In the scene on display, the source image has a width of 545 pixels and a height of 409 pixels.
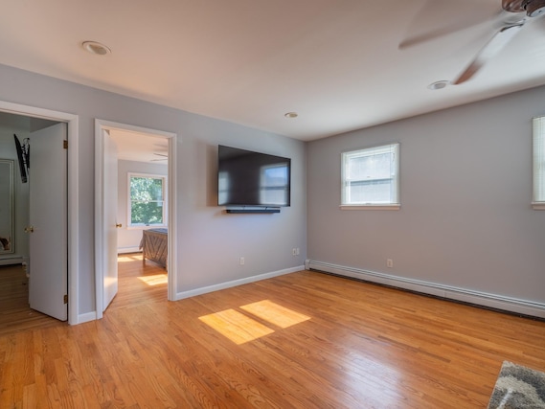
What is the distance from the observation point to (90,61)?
228 cm

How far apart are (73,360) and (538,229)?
4684 mm

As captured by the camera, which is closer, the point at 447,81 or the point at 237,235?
the point at 447,81

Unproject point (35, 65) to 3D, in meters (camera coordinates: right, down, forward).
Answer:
(-2.16, -1.27, 2.30)

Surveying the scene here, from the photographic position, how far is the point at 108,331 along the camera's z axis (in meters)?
2.52

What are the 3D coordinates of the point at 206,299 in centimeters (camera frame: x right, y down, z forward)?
(-89, 126, 347)

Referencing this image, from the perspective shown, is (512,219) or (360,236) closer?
(512,219)

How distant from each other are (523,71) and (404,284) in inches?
111

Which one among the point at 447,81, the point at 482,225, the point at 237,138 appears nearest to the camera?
the point at 447,81

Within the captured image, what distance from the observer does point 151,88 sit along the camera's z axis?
112 inches

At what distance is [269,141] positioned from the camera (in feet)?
15.2

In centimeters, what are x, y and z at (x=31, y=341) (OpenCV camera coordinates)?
(-218, 123, 228)

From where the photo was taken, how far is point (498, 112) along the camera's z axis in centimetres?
326

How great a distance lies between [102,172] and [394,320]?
3.59m

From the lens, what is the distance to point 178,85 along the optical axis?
110 inches

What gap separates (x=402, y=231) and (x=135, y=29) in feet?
13.1

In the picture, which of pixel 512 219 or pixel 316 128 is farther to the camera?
pixel 316 128

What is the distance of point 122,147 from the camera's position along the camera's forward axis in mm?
5579

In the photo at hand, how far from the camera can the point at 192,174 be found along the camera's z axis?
141 inches

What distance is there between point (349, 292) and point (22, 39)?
14.4ft

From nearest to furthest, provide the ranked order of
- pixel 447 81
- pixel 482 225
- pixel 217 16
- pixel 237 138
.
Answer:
1. pixel 217 16
2. pixel 447 81
3. pixel 482 225
4. pixel 237 138

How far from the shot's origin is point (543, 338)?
257cm

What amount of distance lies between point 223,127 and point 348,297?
3.01 metres
